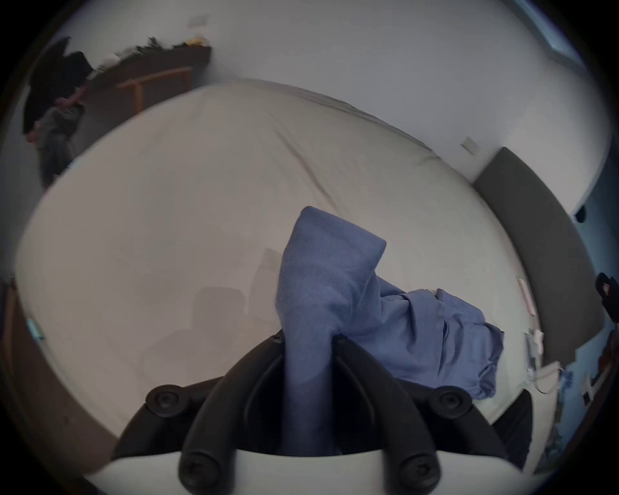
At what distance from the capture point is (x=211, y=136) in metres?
0.307

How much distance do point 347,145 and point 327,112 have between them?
13.35 inches

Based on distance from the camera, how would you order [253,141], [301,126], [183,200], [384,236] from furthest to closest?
[301,126] > [253,141] > [384,236] > [183,200]

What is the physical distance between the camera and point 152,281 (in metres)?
0.145

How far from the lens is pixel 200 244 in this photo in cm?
18.6

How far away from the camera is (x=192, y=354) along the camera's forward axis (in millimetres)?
126

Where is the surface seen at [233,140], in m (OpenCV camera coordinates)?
(-0.158, -0.224, 0.317)

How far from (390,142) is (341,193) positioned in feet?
1.894

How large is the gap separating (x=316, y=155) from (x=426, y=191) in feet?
1.213

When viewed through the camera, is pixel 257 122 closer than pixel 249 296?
No

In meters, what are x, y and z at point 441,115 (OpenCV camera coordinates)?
(0.918, -0.925, 0.830)

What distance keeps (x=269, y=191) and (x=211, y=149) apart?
0.165 meters

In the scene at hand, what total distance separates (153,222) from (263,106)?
0.545 meters

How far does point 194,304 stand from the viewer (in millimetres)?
151

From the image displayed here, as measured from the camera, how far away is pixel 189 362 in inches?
4.77

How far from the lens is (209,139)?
0.298 metres

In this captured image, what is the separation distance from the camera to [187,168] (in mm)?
241

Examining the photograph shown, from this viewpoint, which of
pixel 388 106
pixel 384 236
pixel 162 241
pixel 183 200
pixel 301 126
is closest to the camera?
pixel 162 241

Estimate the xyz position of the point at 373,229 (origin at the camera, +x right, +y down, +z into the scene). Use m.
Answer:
(0.104, -0.030, 0.286)

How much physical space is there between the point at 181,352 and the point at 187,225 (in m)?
0.146

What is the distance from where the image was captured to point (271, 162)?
0.305 metres

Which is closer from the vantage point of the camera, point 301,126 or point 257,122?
point 257,122

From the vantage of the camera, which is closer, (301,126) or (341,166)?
(341,166)
